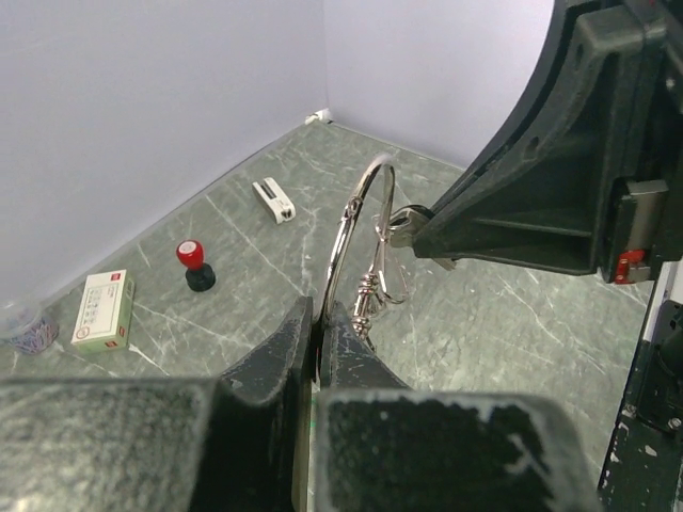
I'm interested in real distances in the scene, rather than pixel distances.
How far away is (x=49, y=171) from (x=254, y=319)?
344 mm

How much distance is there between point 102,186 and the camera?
0.635 meters

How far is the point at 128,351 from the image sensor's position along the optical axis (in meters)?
0.549

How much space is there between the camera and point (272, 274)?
63.3 cm

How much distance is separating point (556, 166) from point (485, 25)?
634 mm

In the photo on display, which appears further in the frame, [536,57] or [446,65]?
[446,65]

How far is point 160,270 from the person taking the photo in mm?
644

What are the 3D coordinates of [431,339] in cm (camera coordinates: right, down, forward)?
(11.9, 10.6, 54.8)

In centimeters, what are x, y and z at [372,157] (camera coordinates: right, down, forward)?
(6.5, -20.3, 83.4)

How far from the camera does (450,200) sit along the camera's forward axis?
0.194m

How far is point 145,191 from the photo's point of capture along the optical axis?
70.2cm

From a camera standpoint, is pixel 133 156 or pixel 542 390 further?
pixel 133 156

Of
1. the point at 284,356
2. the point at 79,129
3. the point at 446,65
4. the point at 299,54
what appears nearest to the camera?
the point at 284,356

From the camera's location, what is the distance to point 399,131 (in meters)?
0.902

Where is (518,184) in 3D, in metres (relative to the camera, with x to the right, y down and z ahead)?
(0.071, -0.030, 0.166)

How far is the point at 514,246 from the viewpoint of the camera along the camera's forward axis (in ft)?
0.628

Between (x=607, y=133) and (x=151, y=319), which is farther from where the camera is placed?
(x=151, y=319)

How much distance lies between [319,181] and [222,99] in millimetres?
225

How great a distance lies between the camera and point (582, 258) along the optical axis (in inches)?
6.94

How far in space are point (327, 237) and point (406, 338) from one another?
22.2 cm

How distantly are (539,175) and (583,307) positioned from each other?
0.498 meters

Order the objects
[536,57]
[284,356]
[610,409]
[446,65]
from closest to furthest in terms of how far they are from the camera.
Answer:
1. [284,356]
2. [610,409]
3. [536,57]
4. [446,65]

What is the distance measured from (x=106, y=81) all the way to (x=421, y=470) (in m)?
0.681
